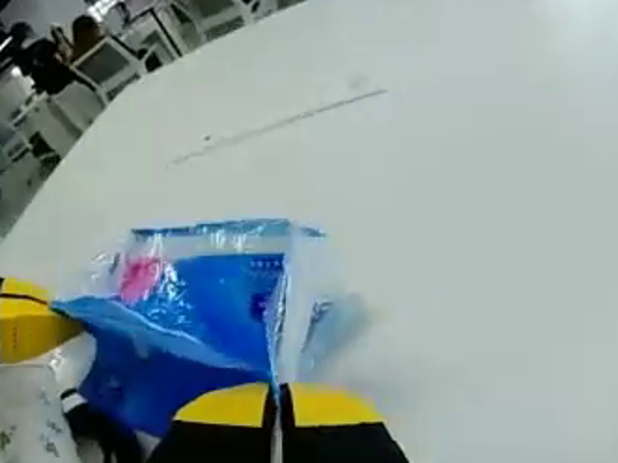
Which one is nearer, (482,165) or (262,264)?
(262,264)

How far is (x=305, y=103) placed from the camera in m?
0.445

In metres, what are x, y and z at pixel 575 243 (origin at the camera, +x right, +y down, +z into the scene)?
(0.159, 0.010, 0.195)

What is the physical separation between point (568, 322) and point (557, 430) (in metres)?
0.058

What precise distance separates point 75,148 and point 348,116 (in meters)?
0.732

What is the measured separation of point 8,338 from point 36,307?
0.074 ft

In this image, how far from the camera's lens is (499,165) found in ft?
0.856

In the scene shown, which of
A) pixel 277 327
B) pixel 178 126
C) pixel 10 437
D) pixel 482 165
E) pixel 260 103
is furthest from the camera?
pixel 178 126

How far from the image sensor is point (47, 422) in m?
0.190

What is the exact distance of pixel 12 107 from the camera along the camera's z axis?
386.9cm

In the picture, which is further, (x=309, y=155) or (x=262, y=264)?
(x=309, y=155)

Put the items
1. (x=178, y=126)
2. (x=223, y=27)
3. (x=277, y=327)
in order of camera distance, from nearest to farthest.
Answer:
(x=277, y=327)
(x=178, y=126)
(x=223, y=27)

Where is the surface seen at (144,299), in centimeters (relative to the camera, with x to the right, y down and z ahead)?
(-7.3, 3.1, 16.4)

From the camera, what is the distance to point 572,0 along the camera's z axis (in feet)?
1.246

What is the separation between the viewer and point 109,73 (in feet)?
8.073

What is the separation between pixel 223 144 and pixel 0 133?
16.611ft

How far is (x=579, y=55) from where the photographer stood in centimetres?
30.2

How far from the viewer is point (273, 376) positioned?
118 mm

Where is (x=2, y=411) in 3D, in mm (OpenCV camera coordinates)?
(-190, 120, 175)

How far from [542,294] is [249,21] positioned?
260.3cm

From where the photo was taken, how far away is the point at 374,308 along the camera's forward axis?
22.9cm

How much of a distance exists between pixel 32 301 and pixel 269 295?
11.9 cm

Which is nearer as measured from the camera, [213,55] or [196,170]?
[196,170]
